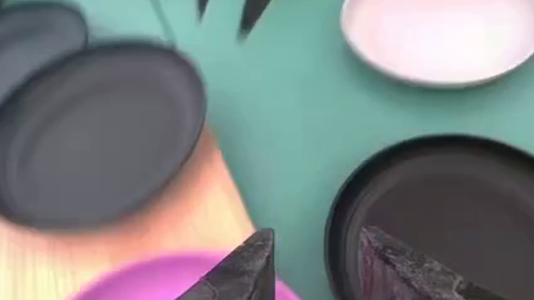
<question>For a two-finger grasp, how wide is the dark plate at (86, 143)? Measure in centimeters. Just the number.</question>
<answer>18.5</answer>
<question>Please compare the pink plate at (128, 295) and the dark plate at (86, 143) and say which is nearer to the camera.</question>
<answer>pink plate</answer>
